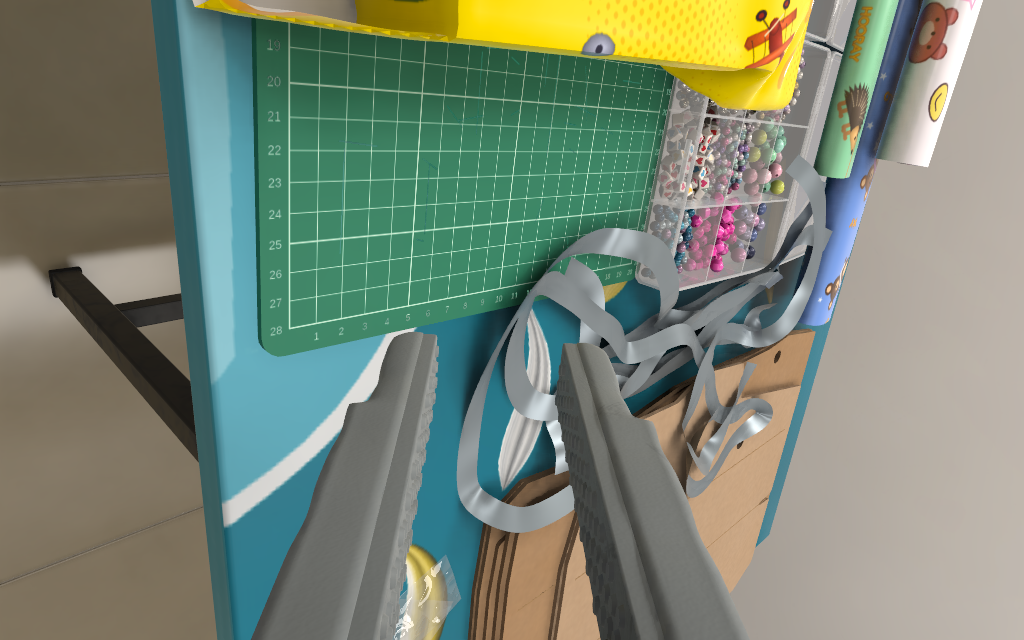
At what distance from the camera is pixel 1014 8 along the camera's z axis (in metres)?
1.281

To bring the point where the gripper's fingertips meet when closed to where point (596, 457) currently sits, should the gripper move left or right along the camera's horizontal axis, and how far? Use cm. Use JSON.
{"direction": "right", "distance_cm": 1.8}

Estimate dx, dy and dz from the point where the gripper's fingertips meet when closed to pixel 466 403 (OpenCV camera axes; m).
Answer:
(-0.018, 0.027, 0.144)

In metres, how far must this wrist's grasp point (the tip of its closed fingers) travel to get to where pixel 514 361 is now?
0.156

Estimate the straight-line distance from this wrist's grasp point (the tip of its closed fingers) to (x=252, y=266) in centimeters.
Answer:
9.8

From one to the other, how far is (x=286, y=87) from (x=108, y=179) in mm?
778

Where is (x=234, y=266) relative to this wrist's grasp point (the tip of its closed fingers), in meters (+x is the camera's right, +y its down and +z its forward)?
(-0.084, -0.029, 0.043)

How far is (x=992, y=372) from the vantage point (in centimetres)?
143.0

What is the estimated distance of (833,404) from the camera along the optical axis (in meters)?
1.690

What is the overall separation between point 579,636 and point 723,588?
396 millimetres

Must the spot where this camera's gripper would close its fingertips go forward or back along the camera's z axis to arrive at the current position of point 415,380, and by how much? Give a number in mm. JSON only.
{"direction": "back", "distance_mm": 29}

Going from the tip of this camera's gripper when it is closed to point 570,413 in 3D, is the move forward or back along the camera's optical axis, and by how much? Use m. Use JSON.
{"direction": "back", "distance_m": 0.023}

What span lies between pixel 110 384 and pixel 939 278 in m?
1.601

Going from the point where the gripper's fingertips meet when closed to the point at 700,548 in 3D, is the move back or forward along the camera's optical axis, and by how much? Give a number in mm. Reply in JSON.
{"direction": "back", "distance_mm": 71}

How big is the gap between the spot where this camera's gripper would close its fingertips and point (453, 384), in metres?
0.136

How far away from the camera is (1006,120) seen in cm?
132.5

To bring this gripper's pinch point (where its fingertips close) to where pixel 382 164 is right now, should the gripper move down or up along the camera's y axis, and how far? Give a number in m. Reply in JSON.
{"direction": "up", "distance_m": 0.067}

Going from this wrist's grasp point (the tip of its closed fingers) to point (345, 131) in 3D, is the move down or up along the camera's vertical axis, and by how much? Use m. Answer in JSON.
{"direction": "up", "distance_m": 0.074}

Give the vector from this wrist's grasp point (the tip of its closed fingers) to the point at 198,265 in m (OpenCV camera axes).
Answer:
(-0.093, -0.029, 0.037)

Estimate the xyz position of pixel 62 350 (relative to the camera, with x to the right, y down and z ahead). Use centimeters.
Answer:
(-58.1, 3.9, 86.1)
